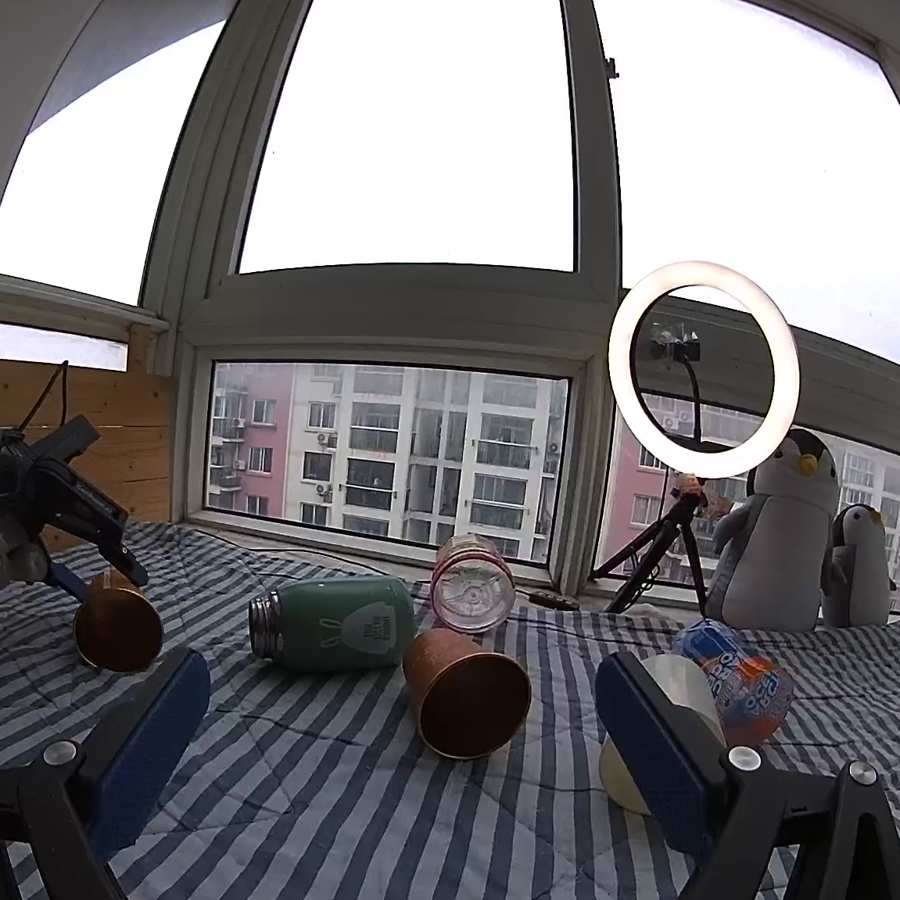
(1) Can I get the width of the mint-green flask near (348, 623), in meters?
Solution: Roughly 0.072 m
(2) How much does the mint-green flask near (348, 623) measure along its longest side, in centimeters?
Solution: Roughly 12.9 cm
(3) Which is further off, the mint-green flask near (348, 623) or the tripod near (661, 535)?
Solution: The tripod
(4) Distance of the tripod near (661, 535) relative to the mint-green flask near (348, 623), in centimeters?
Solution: Roughly 41.3 cm
